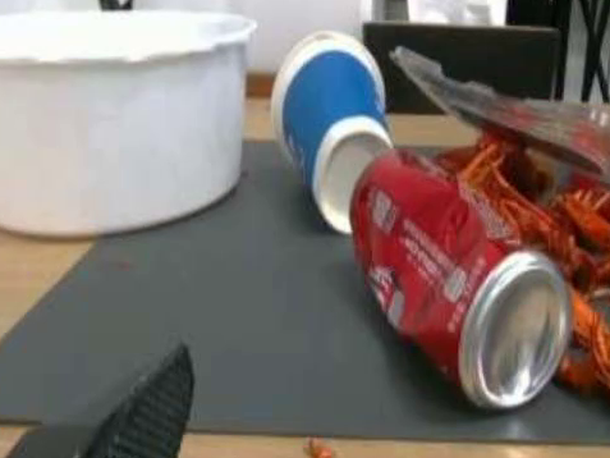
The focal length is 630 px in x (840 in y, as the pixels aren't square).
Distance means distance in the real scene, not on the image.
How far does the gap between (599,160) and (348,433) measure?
0.792 feet

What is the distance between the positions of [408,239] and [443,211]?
0.02 metres

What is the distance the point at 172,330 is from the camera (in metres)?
0.33

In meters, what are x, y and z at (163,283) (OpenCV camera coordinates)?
(-0.080, 0.024, 0.371)

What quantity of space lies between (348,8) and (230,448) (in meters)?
0.62

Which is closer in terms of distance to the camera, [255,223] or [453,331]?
[453,331]

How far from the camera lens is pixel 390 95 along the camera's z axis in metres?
0.74

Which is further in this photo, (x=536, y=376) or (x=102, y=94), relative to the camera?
(x=102, y=94)

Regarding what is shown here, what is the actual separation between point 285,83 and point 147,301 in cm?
18.3

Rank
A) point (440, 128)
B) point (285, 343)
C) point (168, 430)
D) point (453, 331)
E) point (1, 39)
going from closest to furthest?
point (168, 430) < point (453, 331) < point (285, 343) < point (1, 39) < point (440, 128)

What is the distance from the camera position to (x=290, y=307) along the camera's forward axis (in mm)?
343

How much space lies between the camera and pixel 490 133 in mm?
455

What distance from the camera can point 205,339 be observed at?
0.32 metres

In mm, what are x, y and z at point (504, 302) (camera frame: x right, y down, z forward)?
(79, 22, 236)

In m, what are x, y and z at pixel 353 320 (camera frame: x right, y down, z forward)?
(0.026, 0.037, 0.326)

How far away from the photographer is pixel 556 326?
0.798 feet

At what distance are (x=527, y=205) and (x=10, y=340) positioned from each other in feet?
0.98

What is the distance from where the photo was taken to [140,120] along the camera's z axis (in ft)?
1.33

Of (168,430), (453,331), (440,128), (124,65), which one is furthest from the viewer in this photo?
(440,128)

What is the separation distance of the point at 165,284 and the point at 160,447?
0.27 m

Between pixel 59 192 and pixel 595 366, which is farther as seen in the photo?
pixel 59 192

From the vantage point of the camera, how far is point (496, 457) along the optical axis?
23.3cm

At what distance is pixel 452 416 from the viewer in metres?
0.26
